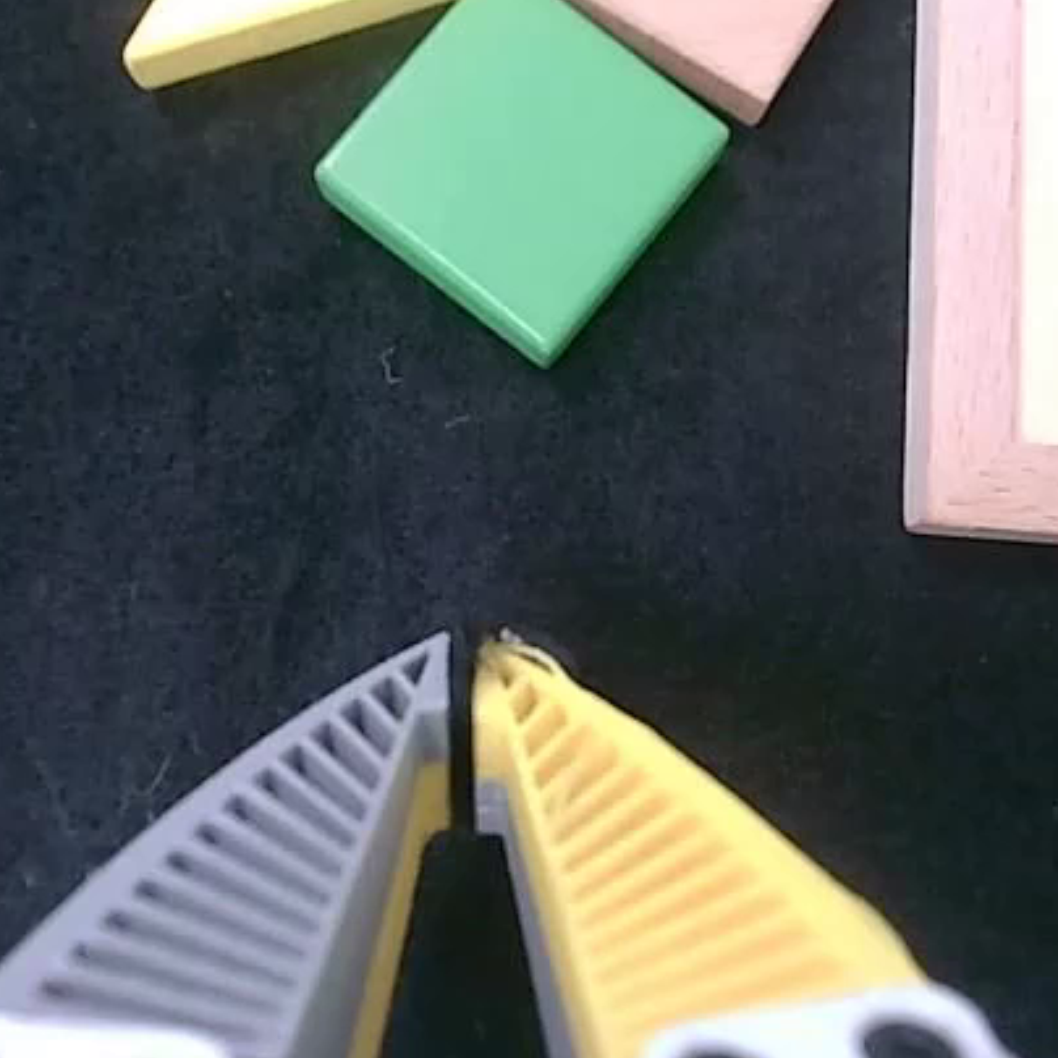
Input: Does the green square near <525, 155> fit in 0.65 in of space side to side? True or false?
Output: false
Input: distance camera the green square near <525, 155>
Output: around 13.6 cm
